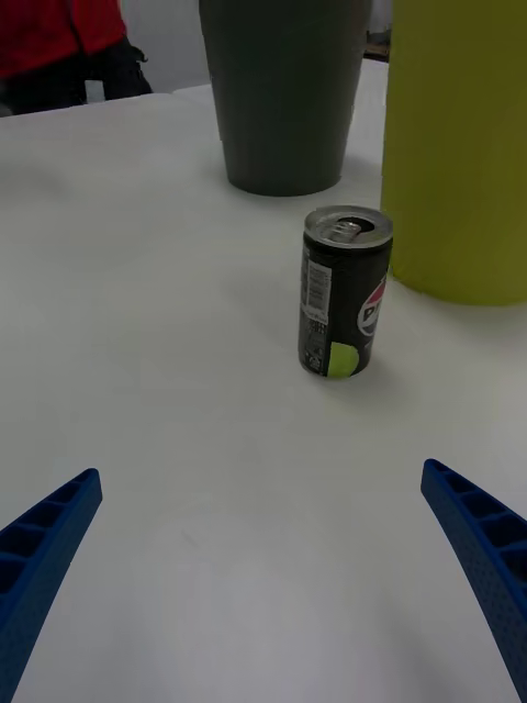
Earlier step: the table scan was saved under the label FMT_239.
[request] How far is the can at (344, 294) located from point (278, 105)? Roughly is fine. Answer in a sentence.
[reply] The distance from the can at (344, 294) to point (278, 105) is 32 cm.
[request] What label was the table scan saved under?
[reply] It was saved under FMT_239.
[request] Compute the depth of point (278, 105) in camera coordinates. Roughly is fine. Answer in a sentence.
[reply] In this image, the depth of point (278, 105) is roughly 46 cm.
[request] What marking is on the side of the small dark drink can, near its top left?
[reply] There is a barcode printed in a pale rectangle.
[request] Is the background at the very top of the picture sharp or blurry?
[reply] Blurry
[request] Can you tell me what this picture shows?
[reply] A small black Pepsi can stands on a white surface near a dark gray container and a yellow-green one, with two blue gripper fingers in the foreground.
